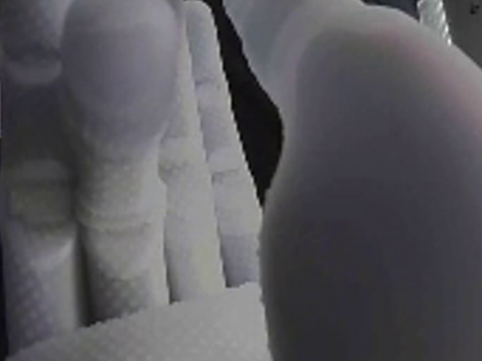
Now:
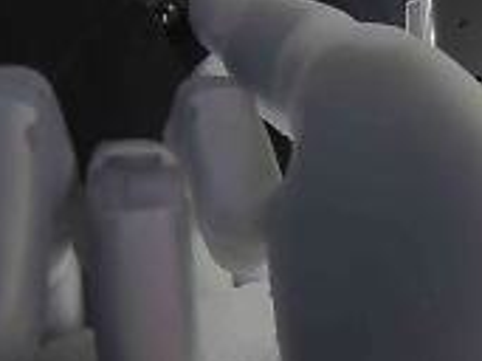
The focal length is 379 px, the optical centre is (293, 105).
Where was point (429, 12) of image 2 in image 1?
[440, 6]
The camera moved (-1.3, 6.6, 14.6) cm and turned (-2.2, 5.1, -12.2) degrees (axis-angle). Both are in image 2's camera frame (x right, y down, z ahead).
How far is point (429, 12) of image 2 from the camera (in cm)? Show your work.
Match in image 1: (440, 6)
Lens distortion: too large to triangulate
Depth by eye ~ 258.0 cm
